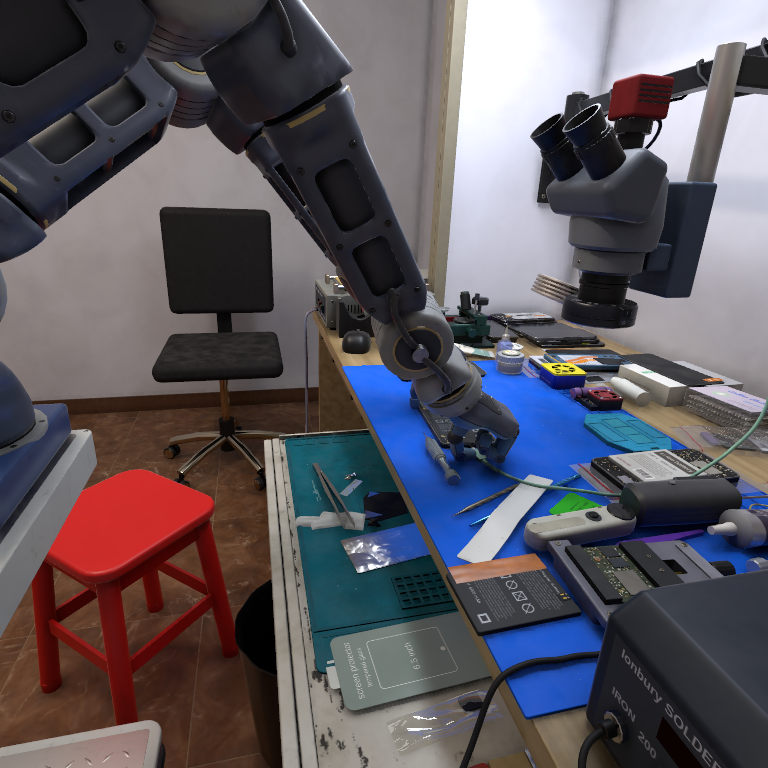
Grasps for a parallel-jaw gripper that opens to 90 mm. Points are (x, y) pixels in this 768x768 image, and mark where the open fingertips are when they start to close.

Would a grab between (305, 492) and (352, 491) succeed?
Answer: Yes

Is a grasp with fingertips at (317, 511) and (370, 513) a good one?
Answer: Yes

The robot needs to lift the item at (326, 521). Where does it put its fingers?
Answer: [[315, 495], [347, 496]]

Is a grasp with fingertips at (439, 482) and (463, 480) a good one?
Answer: Yes

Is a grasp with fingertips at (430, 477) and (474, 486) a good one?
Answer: Yes

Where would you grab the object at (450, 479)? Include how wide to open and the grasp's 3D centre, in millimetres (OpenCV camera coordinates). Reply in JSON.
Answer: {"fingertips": [[425, 476], [478, 485]], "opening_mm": 59, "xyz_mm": [76, 108, 570]}

